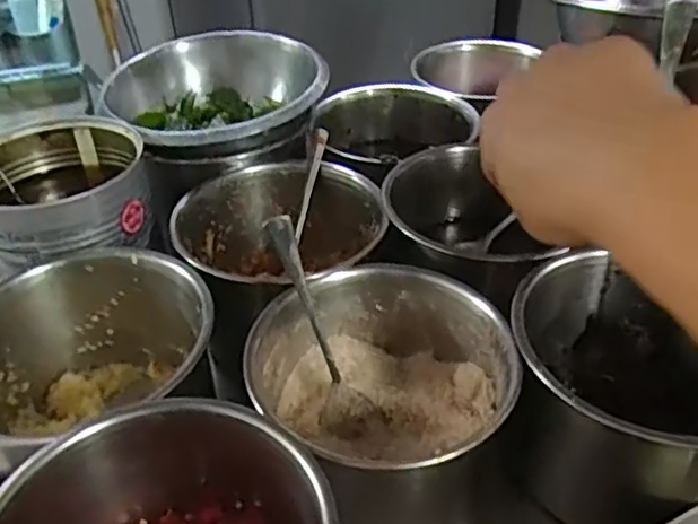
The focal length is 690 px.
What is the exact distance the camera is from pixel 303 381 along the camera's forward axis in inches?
14.05

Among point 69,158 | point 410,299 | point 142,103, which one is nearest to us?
point 410,299

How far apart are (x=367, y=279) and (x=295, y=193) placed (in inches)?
4.32

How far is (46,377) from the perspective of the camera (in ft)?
1.238

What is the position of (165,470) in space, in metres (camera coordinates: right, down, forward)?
(-0.083, 0.094, 0.312)

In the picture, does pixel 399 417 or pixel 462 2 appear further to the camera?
pixel 462 2

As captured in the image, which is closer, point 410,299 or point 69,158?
point 410,299

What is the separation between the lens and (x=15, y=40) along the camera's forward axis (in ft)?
4.415

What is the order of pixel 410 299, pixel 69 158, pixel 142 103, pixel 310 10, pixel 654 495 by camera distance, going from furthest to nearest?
1. pixel 310 10
2. pixel 142 103
3. pixel 69 158
4. pixel 410 299
5. pixel 654 495

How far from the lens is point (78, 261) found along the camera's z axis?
0.355m

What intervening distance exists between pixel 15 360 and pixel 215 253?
0.130 metres

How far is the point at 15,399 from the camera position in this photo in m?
0.364

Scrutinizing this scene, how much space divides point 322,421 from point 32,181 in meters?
0.232

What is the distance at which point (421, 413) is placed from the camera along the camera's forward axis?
1.075 ft

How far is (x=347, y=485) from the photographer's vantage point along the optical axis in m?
0.309

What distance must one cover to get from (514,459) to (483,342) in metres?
0.066

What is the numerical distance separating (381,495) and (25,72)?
4.286 feet

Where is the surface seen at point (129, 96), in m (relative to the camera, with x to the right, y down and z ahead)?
(-0.152, -0.114, 0.477)

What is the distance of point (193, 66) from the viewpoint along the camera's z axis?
1.597 ft

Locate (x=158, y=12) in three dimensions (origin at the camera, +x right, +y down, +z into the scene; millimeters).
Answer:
(-489, -640, 1771)

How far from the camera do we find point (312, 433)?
328 mm

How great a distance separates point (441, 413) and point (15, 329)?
21.8cm

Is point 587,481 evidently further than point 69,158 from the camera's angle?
No
